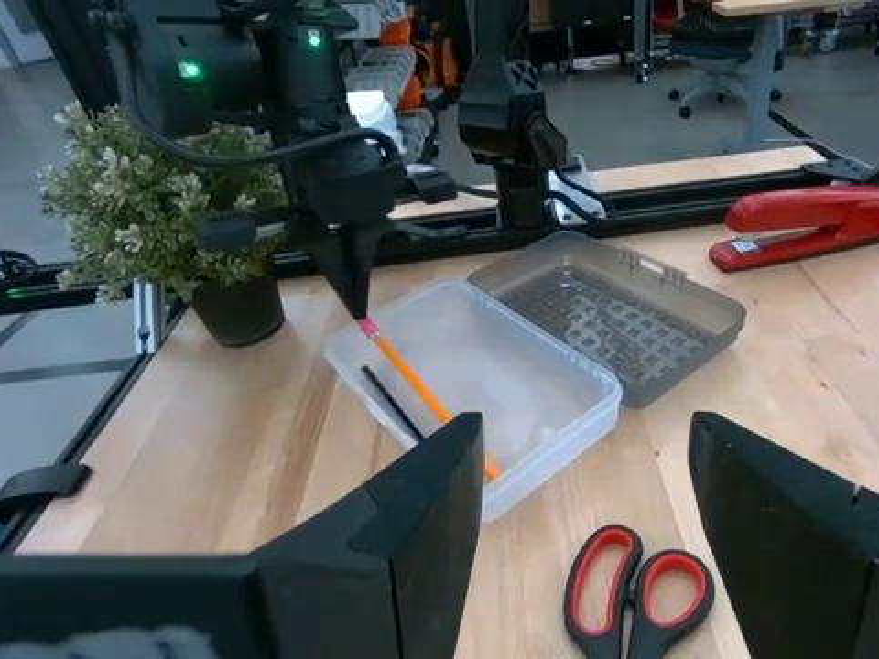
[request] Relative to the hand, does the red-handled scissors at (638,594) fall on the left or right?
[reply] right
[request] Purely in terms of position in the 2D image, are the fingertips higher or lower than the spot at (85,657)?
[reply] higher
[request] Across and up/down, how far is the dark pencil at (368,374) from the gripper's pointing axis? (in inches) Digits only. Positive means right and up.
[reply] [-5.5, -5.6]
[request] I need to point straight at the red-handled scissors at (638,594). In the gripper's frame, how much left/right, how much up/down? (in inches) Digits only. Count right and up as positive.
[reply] [1.8, -7.0]
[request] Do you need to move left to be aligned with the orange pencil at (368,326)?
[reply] yes
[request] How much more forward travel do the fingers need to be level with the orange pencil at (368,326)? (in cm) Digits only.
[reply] 35.3
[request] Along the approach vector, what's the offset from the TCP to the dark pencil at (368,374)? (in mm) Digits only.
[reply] 339
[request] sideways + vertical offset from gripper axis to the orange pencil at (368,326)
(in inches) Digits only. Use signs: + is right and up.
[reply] [-5.5, -4.2]
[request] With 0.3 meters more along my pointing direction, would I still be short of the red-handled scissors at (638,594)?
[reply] no
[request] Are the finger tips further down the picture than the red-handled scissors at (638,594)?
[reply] no
